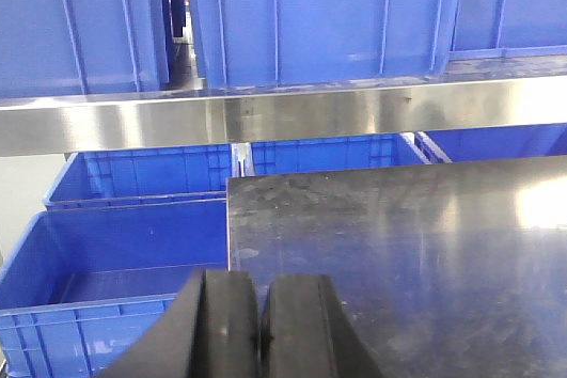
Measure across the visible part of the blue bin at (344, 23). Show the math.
Physical span ~ 31.6 cm
Edge pixels: (192, 23), (453, 23)
Apparent span = 453 - 192 = 261 px
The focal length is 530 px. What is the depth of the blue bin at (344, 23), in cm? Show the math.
Depth = focal length * physical span / apparent span = 530 * 31.6 / 261 = 64.2 cm
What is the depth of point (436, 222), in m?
0.528
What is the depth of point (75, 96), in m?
0.642
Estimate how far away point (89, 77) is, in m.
0.642
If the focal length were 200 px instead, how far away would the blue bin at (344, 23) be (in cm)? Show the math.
Depth = focal length * physical span / apparent span = 200 * 31.6 / 261 = 24.2 cm
